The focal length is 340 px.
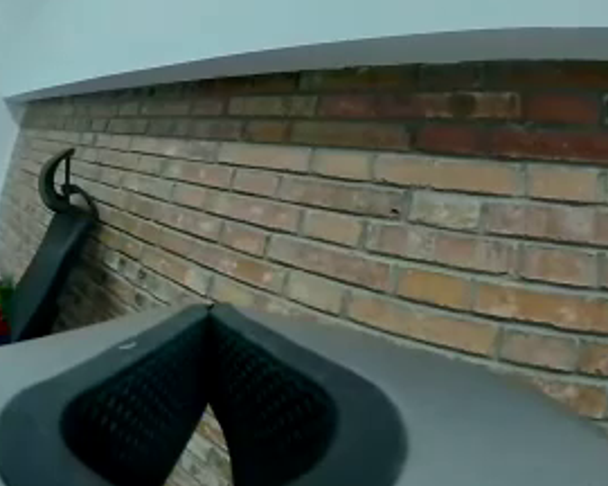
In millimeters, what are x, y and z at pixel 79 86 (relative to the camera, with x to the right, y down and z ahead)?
(-753, -505, 903)

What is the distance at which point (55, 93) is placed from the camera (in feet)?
3.462

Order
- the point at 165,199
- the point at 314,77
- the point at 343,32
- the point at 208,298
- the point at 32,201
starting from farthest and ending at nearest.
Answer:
the point at 32,201
the point at 165,199
the point at 208,298
the point at 314,77
the point at 343,32

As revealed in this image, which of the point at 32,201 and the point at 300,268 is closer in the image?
the point at 300,268

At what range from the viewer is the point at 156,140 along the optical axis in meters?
0.860

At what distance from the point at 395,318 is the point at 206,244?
1.382 ft

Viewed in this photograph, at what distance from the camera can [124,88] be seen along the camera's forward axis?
95.5 centimetres

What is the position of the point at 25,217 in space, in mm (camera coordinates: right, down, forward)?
(-1231, -44, 1229)

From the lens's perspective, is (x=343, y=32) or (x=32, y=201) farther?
(x=32, y=201)

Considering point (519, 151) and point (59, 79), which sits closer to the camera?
point (519, 151)

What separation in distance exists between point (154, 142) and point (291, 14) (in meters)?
0.553

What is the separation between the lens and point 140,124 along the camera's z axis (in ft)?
2.943

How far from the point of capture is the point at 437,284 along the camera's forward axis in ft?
1.844

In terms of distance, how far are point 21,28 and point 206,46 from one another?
1815 millimetres

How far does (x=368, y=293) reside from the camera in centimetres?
60.8

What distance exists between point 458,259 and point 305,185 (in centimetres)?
29.8

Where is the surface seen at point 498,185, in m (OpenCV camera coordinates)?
(0.306, -0.074, 0.524)

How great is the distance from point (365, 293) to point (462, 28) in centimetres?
43.3

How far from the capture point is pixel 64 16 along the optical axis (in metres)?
0.997

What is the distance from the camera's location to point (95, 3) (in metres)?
0.864

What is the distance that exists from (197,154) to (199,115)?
104 millimetres

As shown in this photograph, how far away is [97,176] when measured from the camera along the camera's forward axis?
97.7cm

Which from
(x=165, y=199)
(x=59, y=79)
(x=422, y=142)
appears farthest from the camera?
(x=59, y=79)
